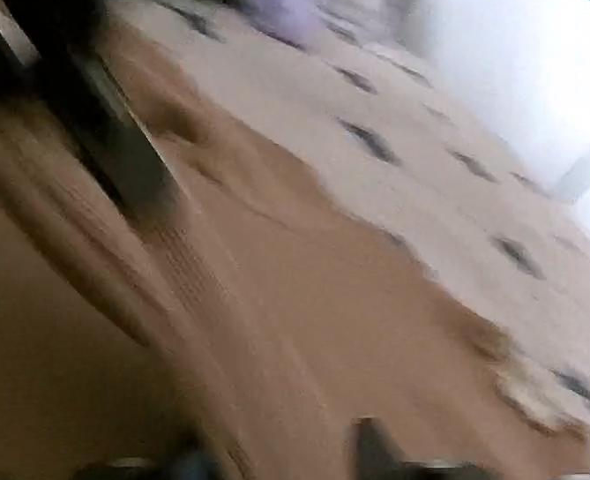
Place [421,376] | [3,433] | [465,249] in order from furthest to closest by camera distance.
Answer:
[465,249]
[421,376]
[3,433]

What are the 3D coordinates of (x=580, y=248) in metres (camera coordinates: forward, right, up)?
(0.971, 0.449, -0.008)

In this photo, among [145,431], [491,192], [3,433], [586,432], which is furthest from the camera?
[491,192]

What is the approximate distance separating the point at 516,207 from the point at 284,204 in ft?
1.968

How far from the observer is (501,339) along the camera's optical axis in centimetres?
39.0

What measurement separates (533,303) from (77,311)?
1.597 feet

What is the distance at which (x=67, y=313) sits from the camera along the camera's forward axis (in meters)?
0.197

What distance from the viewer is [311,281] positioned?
0.315 meters

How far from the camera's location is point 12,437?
0.499 ft

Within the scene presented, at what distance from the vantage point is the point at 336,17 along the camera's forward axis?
3.461 feet

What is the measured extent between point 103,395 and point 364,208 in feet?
1.043

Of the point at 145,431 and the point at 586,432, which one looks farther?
the point at 586,432

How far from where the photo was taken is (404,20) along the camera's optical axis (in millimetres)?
1975

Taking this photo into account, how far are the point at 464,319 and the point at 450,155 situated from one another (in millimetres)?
479

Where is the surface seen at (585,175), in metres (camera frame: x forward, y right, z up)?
(1.661, 0.782, 0.184)

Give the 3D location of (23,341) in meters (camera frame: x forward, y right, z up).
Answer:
(0.177, -0.078, -0.028)

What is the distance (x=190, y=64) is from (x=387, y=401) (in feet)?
1.038

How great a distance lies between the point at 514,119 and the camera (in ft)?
5.821

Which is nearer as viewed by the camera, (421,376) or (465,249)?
(421,376)

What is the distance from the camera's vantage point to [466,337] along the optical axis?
0.379 meters

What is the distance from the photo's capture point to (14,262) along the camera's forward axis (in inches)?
7.79

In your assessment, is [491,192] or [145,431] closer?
[145,431]
